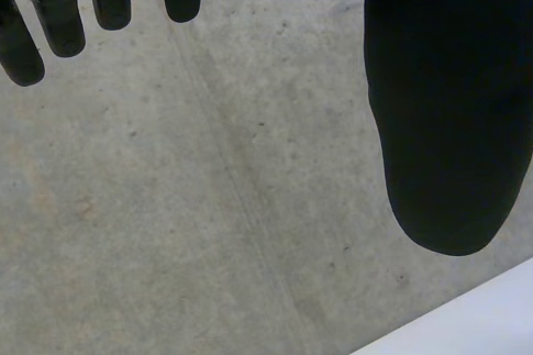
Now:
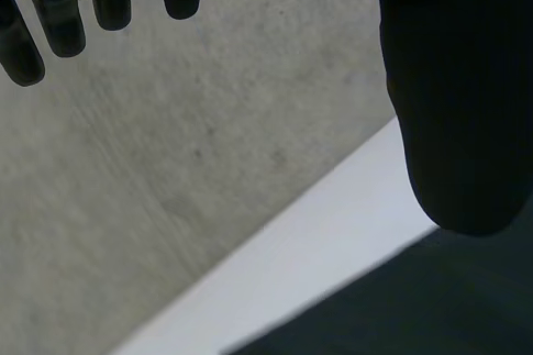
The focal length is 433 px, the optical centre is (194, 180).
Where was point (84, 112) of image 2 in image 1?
[249, 217]
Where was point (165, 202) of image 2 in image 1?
[298, 301]
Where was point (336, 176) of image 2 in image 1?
[455, 309]
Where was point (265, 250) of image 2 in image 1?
out of view
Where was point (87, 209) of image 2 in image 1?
[236, 295]
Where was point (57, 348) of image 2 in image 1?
out of view
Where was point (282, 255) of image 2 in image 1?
out of view
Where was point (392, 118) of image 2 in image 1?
[522, 261]
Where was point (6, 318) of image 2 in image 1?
out of view
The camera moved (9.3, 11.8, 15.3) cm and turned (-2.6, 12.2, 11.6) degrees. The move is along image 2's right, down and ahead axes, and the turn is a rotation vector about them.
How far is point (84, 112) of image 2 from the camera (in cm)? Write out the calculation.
In image 1: (249, 217)
Lens distortion: small
Corrected for the turn = (249, 217) rotated by (2.6, -12.2, -11.6) degrees = (161, 195)
Shift in y = 195 - 112 = 83 px
Pixels from centre = 195 - 180 = 15 px
Depth = (focal length * move down - pixels from centre * move ahead) / shift = (433 * 11.8 - 15 * 15.3) / 83 = (5109.4 - 229.5) / 83 = 4879.9 / 83 = 58.8 cm
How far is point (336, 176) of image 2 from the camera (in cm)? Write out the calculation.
In image 1: (455, 309)
Lens distortion: small
Corrected for the turn = (455, 309) rotated by (2.6, -12.2, -11.6) degrees = (357, 236)
Shift in y = 236 - 176 = 60 px
Pixels from centre = 236 - 180 = 56 px
Depth = (focal length * move down - pixels from centre * move ahead) / shift = (433 * 11.8 - 56 * 15.3) / 60 = (5109.4 - 856.8) / 60 = 4252.6 / 60 = 70.9 cm
